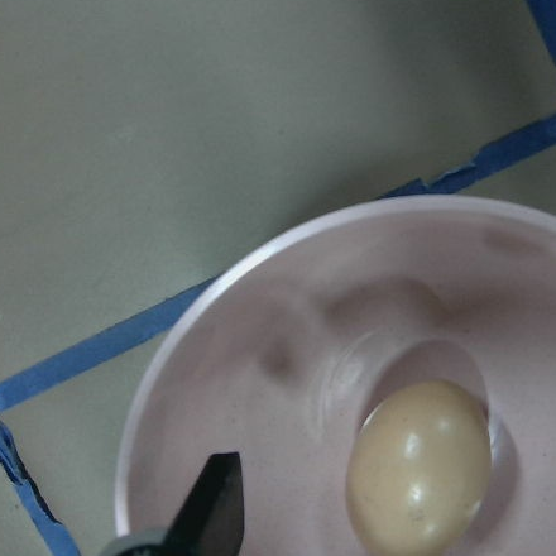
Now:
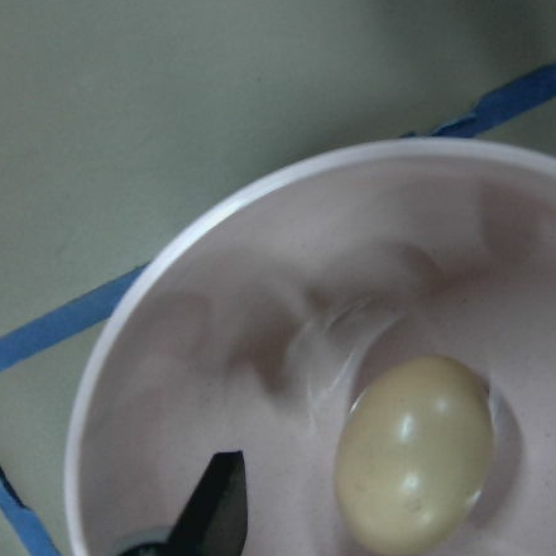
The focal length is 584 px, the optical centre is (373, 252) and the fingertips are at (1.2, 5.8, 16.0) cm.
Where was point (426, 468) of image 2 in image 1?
[428, 481]
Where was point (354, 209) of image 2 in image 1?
[367, 250]
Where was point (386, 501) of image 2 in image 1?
[391, 511]
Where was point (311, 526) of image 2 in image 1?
[325, 539]
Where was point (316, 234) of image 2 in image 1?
[332, 273]
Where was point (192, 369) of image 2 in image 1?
[221, 392]
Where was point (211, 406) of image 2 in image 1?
[236, 425]
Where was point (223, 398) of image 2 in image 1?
[246, 418]
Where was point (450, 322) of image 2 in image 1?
[453, 350]
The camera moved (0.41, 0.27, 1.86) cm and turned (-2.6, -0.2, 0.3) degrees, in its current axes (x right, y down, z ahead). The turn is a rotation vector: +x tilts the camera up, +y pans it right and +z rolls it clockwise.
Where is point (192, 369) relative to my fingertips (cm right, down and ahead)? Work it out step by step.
Match in image 1: (221, 392)
Lens distortion: small
Without the rotation = (221, 392) rotated by (2.6, 0.2, -0.3) degrees = (225, 365)
Disparity in x = 225 − 192 = 33 px
Pixels from centre = 225 − 373 = -148 px
Depth = (focal length × move right − pixels from centre × move ahead) / disparity = (584 × 0.41 − (-148) × 1.86) / 33 = (239.44 − (-275.28)) / 33 = 514.72 / 33 = 15.6 cm
Right of the camera = (x − centre x) × depth / focal length = (192 − 373) × 15.6 / 584 = -4.8 cm
Down from the camera = (y − centre y) × depth / focal length = (369 − 252) × 15.6 / 584 = 3.1 cm
From the fingertips = (right, down, depth) − fingertips = (-4.8, 3.1, 15.6) − (1.2, 5.8, 16.0) = (-6.0, -2.7, -0.4) cm
Between the fingers? no
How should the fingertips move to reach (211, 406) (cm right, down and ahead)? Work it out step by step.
Match in image 1: (236, 425)
Lens distortion: small
Without the rotation = (236, 425) rotated by (2.6, 0.2, -0.3) degrees = (241, 397)
Disparity in x = 241 − 211 = 30 px
Pixels from centre = 241 − 373 = -132 px
Depth = (focal length × move right − pixels from centre × move ahead) / disparity = (584 × 0.41 − (-132) × 1.86) / 30 = (239.44 − (-245.52)) / 30 = 484.96 / 30 = 16.2 cm
Right of the camera = (x − centre x) × depth / focal length = (211 − 373) × 16.2 / 584 = -4.5 cm
Down from the camera = (y − centre y) × depth / focal length = (406 − 252) × 16.2 / 584 = 4.3 cm
From the fingertips = (right, down, depth) − fingertips = (-4.5, 4.3, 16.2) − (1.2, 5.8, 16.0) = (-5.7, -1.5, 0.2) cm
Between the fingers? no
